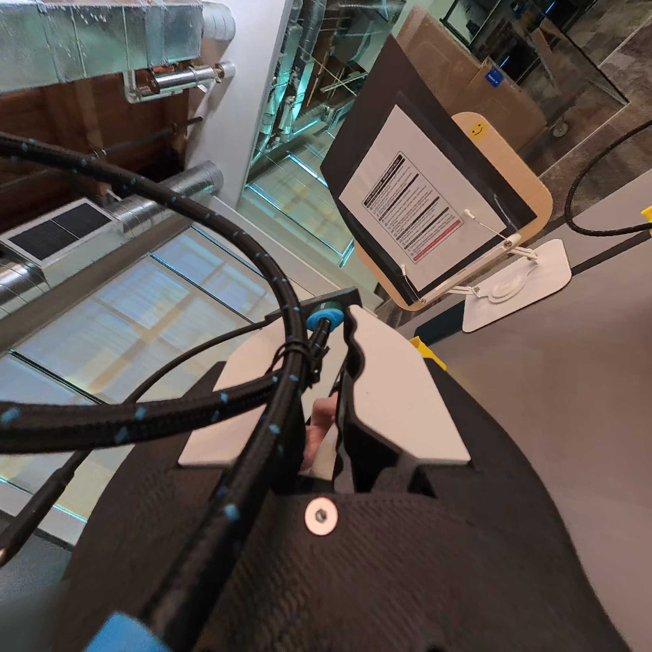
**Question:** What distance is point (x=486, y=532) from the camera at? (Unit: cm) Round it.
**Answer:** 5 cm.

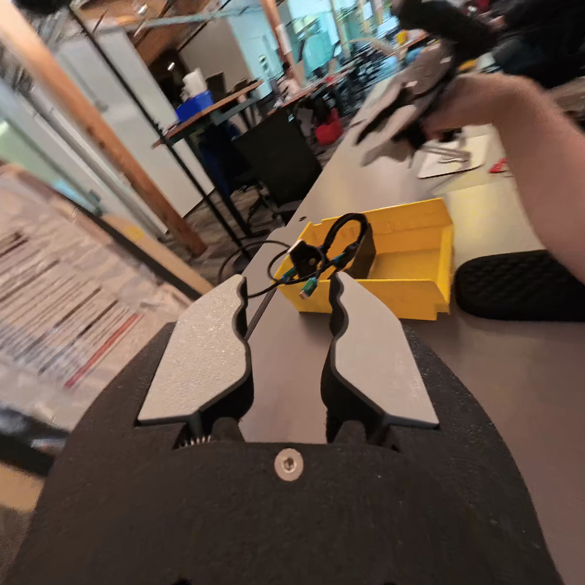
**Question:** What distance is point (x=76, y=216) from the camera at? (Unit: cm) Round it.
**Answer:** 35 cm.

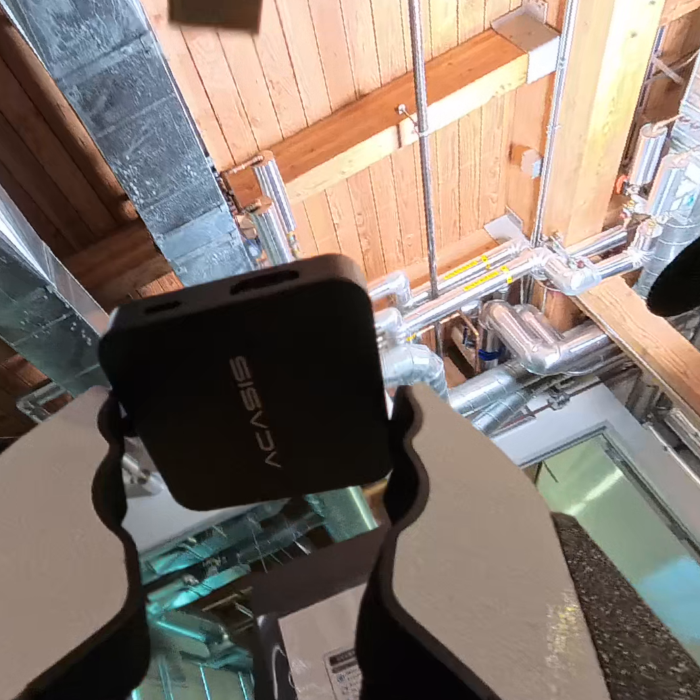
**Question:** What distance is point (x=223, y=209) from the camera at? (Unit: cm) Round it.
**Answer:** 214 cm.

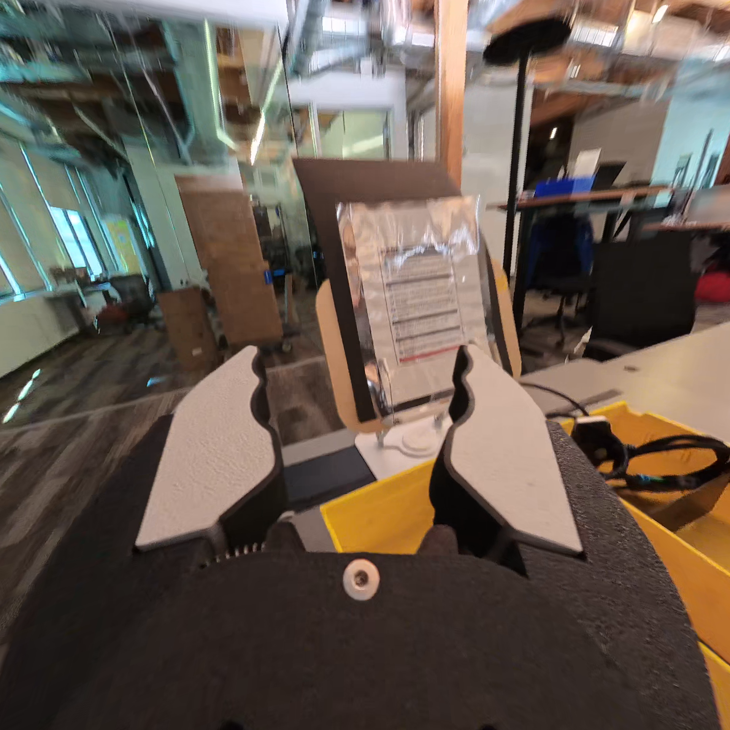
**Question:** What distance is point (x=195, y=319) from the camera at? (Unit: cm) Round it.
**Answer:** 293 cm.

